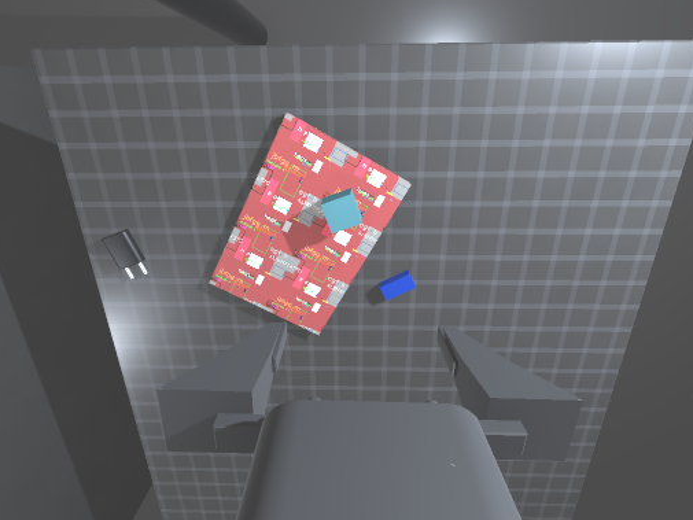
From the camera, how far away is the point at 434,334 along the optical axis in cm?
48.8

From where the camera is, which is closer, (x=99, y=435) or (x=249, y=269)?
(x=249, y=269)

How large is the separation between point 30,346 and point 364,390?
59.3cm

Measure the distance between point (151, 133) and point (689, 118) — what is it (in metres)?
0.560

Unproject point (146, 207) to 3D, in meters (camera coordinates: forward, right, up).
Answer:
(0.435, -0.231, 0.060)

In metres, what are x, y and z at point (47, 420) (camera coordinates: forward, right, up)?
(0.695, -0.551, -0.296)

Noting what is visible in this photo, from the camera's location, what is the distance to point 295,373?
517 mm

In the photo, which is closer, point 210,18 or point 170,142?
point 170,142

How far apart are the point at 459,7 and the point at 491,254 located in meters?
0.981

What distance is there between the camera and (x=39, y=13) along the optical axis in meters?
1.124

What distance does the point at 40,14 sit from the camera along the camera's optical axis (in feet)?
3.691

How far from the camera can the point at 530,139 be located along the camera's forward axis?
396mm

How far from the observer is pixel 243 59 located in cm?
37.5

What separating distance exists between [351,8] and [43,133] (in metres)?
0.863

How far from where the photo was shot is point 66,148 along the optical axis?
41.3cm

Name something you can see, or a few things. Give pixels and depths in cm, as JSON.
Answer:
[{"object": "block", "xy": [397, 284], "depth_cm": 44.7}, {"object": "plug", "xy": [124, 251], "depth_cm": 44.0}, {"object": "cube", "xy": [341, 210], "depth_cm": 38.3}, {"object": "book", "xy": [294, 232], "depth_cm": 42.8}]

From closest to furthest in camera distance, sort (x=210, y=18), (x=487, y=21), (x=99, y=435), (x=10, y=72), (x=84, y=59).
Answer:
(x=84, y=59), (x=10, y=72), (x=210, y=18), (x=99, y=435), (x=487, y=21)

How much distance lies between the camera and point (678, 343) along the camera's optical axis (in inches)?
58.45
